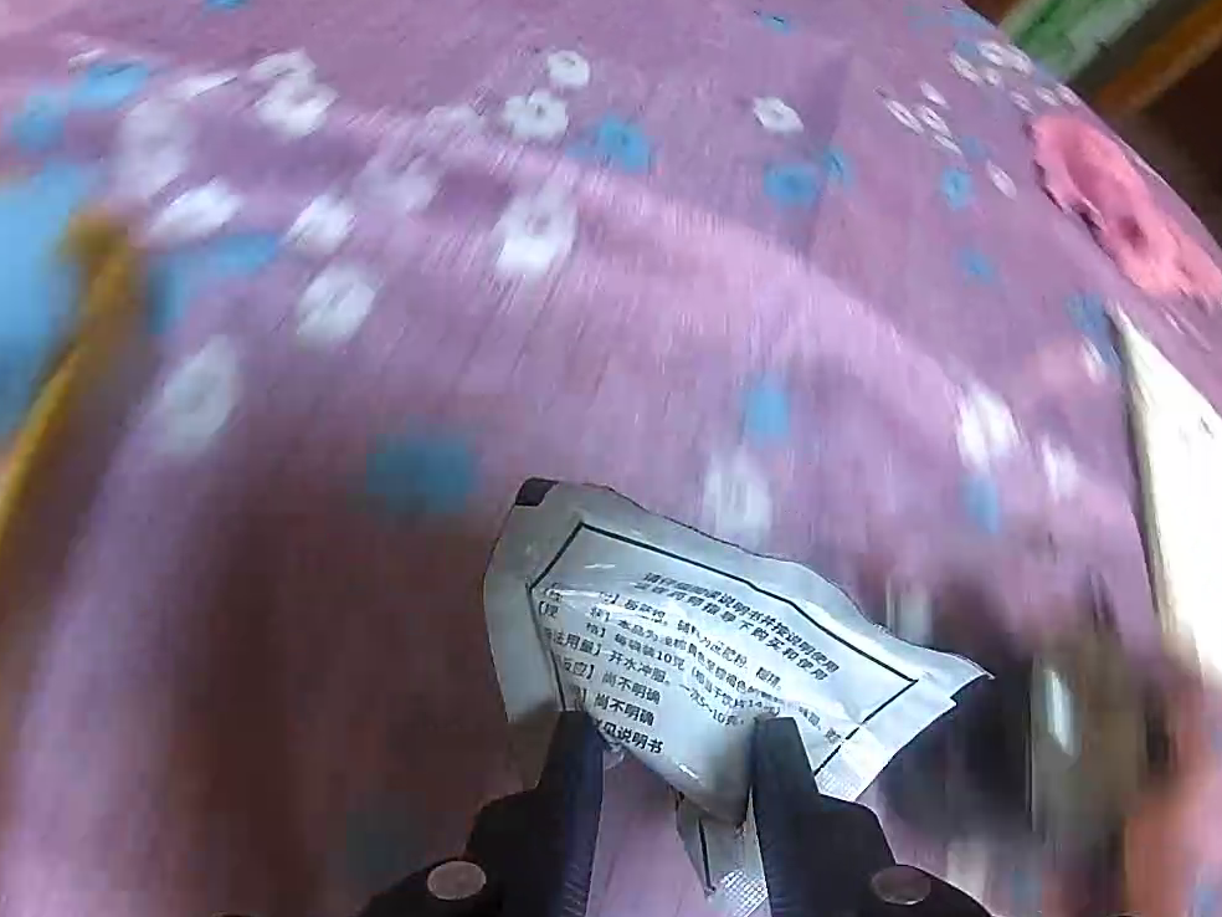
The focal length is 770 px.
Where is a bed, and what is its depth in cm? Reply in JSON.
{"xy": [561, 276], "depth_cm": 21.0}
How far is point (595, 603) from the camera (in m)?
0.126
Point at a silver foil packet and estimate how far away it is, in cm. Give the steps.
Pixel: (698, 636)
Opposite edges: (523, 494), (858, 796)
Size in pixels = √((858 − 523)² + (796 − 494)²) = 451 px
Real size ≈ 8.1 cm
Depth = focal length × real size ÷ size in pixels = 770 × 8.1 ÷ 451 = 13.8 cm
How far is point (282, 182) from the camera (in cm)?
17.4
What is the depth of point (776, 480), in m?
0.218
